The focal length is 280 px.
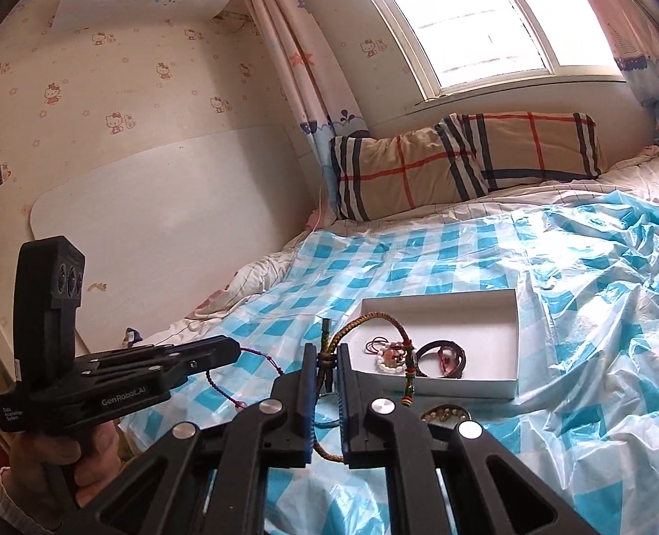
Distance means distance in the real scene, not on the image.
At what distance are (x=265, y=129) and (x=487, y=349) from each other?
1421mm

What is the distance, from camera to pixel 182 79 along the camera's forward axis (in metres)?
0.93

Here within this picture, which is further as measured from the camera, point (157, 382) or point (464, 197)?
point (464, 197)

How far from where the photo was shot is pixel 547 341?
0.27 metres

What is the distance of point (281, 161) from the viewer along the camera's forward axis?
1.40 metres

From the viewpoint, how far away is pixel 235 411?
0.39m

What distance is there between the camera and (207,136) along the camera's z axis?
1.04 meters

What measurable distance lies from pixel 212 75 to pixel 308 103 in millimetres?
538

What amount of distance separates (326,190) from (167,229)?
721mm

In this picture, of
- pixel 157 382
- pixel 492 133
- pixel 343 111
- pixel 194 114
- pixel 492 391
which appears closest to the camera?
pixel 157 382

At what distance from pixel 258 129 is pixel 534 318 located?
55.61 inches

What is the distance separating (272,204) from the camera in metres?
1.31

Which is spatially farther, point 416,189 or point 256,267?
point 416,189

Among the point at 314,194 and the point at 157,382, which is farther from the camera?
the point at 314,194

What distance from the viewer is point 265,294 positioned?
862 mm

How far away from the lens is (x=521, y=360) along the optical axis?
0.28 metres

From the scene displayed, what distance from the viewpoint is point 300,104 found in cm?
110.1

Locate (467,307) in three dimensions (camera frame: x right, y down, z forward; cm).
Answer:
(22.8, 6.3, 42.0)

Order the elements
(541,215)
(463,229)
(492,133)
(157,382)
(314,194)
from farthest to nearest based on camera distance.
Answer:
(314,194) → (492,133) → (463,229) → (541,215) → (157,382)

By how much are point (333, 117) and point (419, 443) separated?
1.35 m

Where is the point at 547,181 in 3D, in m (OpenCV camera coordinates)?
(0.785, -0.326, 0.742)

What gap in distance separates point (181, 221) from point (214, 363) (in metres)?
0.91

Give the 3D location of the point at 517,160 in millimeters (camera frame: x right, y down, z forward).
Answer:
(699, -411, 811)
